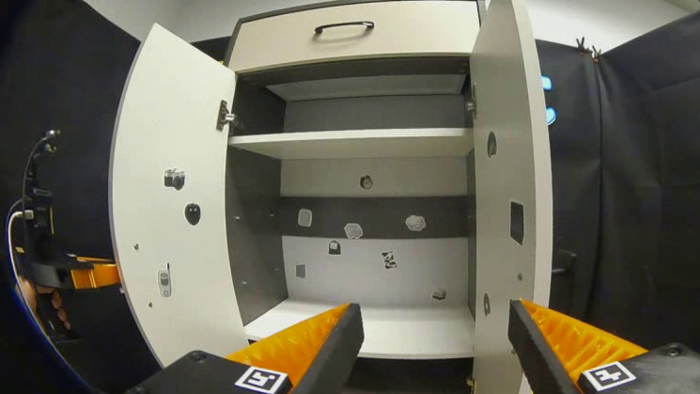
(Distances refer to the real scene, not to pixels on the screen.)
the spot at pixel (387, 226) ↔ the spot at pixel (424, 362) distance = 40 cm
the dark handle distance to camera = 42 cm
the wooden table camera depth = not in the image
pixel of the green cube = no green cube visible
